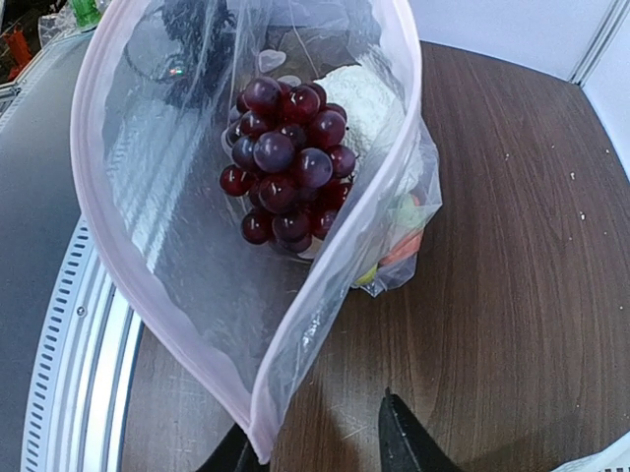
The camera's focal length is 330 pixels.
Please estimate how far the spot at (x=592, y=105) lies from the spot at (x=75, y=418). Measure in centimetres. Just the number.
97.7

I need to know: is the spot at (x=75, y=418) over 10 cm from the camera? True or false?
true

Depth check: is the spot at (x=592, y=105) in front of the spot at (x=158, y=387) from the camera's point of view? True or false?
false

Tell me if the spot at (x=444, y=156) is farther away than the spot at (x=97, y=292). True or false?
true

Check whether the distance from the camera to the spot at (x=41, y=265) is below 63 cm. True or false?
true

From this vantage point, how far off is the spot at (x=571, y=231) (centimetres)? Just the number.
35.6

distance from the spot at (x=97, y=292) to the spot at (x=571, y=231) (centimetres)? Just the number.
57.5

